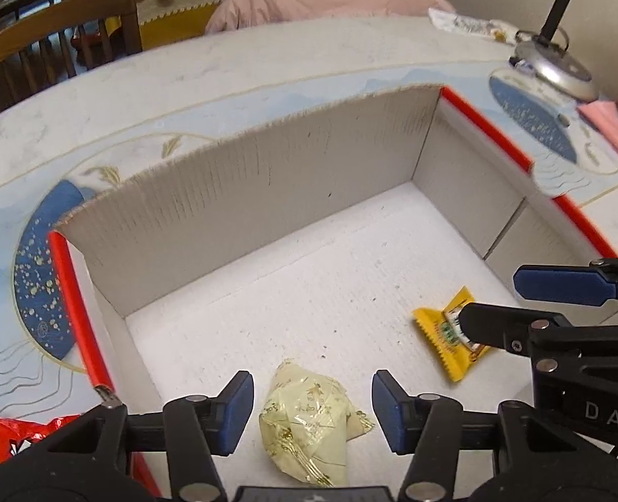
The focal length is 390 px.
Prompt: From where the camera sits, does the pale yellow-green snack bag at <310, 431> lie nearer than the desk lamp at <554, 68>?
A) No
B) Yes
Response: B

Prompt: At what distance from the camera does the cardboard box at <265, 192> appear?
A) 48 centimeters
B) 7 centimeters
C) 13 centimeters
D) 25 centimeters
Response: D

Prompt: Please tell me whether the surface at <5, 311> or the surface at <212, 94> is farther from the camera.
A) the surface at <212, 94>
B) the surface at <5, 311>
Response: A

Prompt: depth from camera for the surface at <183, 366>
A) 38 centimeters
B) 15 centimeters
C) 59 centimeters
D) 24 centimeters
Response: D

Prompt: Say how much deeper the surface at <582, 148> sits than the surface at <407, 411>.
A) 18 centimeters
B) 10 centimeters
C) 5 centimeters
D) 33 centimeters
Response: D

